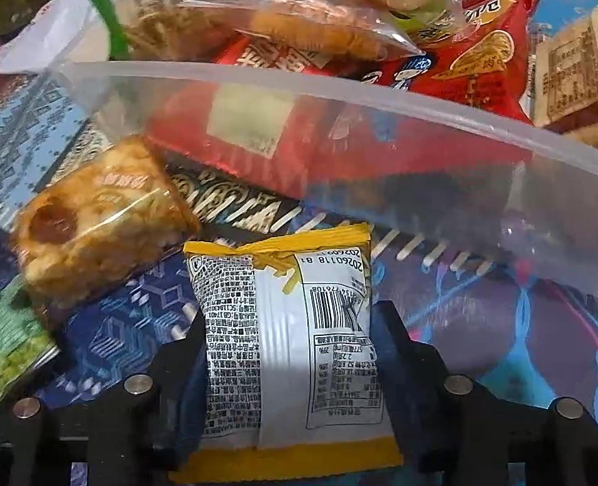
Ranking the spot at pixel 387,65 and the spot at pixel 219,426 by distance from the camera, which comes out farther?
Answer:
Of the spot at pixel 387,65 and the spot at pixel 219,426, the camera is farther from the spot at pixel 387,65.
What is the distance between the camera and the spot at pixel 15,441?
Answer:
The spot at pixel 15,441 appears at a camera distance of 5.4 centimeters.
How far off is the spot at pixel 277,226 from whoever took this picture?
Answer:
The spot at pixel 277,226 is at a depth of 15.2 centimeters.
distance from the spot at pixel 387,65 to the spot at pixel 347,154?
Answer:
The distance separating the spot at pixel 387,65 and the spot at pixel 347,154 is roughly 5.7 centimeters.
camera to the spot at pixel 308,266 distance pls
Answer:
Measured from the camera, the spot at pixel 308,266 is 11.6 centimeters away.
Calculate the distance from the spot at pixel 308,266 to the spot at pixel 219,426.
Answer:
The spot at pixel 308,266 and the spot at pixel 219,426 are 5.4 centimeters apart.
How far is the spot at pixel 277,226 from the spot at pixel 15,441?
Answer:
As the crow flies, the spot at pixel 277,226 to the spot at pixel 15,441 is 11.9 centimeters.
